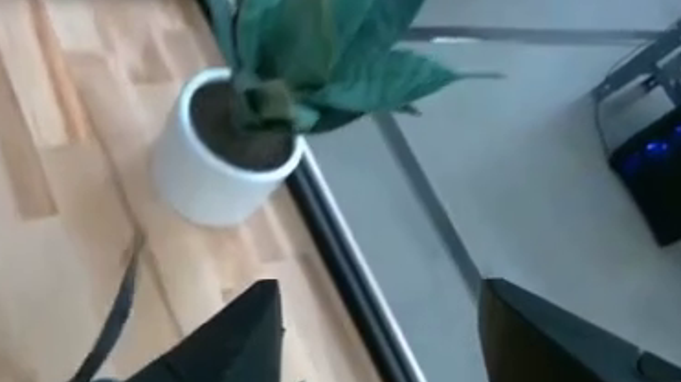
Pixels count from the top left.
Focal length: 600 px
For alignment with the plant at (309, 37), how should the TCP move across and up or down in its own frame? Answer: left by 26 mm; up by 29 mm
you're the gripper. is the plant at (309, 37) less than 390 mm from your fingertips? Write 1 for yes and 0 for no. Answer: 1
